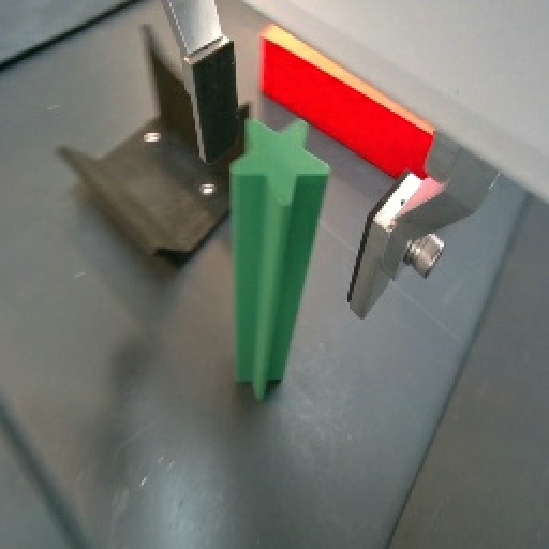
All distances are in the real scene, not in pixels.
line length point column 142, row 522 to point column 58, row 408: 8 centimetres
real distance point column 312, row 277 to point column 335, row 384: 7 centimetres
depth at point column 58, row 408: 22 centimetres
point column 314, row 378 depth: 24 centimetres
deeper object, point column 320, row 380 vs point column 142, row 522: point column 320, row 380
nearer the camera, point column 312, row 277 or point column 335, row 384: point column 335, row 384
